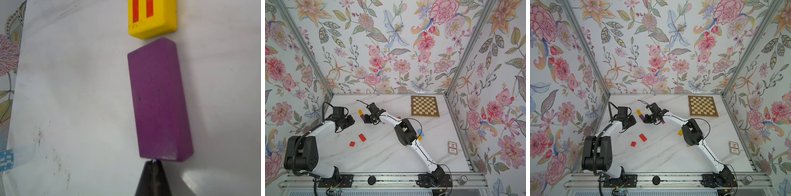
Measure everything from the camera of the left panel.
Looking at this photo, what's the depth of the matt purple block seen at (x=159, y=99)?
78 mm
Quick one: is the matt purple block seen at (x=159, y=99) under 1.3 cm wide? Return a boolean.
False
